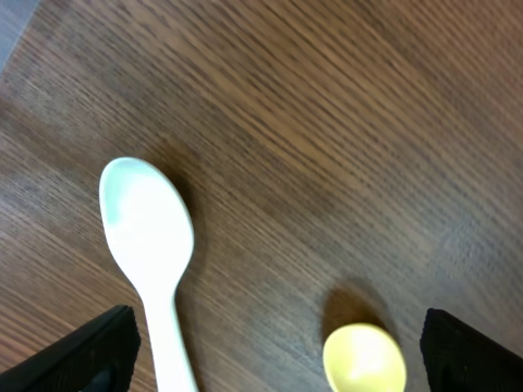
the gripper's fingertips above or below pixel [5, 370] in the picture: above
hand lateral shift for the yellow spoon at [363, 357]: 37 millimeters to the right
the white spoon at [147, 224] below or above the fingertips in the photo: above
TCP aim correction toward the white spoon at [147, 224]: 48 millimeters to the left; 8 millimeters up
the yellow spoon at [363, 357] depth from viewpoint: 155 millimeters
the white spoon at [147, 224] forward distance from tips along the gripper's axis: 40 millimeters
